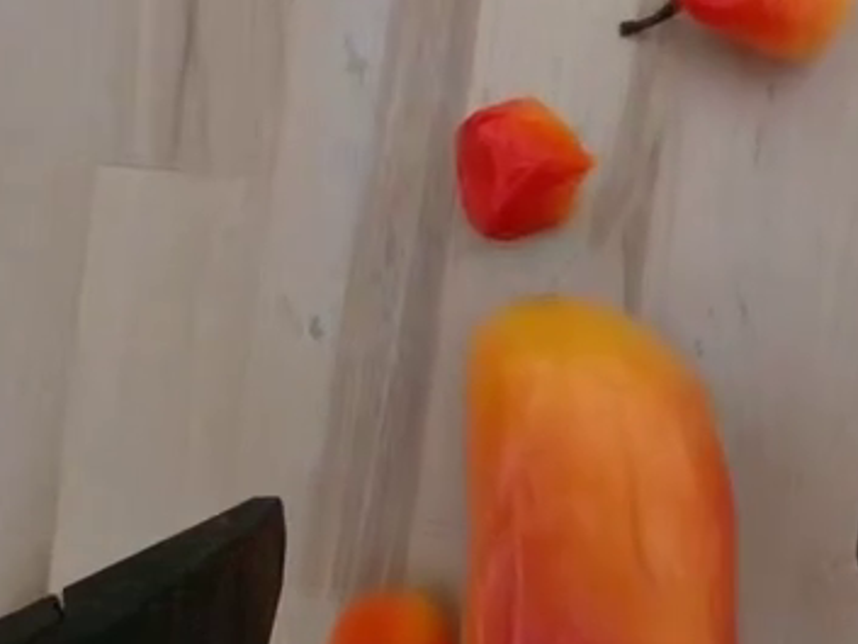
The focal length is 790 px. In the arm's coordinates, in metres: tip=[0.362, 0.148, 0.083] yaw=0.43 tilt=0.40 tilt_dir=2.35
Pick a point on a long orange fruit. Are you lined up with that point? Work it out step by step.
Long orange fruit: pixel (606, 569)
Spot straight below the gripper: (581, 502)
Gap right in the image ~ 0.004 m
Gap up in the image ~ -0.012 m
Image right, in the arm's axes = (cos(yaw), sin(yaw)) = (cos(0.43), sin(0.43)) = (0.909, 0.417)
Image up, in the arm's axes = (-sin(yaw), cos(yaw)) = (-0.417, 0.909)
Move = gap right * image right + gap up * image up = 0.004 * (0.909, 0.417) + (-0.012) * (-0.417, 0.909) = (0.009, -0.009) m
Goal = tip + move = (0.362, 0.148) + (0.009, -0.009) = (0.371, 0.139) m
Distance to move = sqrt(0.009**2 + (-0.009)**2) = 0.013 m
Lined up (within 0.02 m)? 0.013 < 0.02, so yes
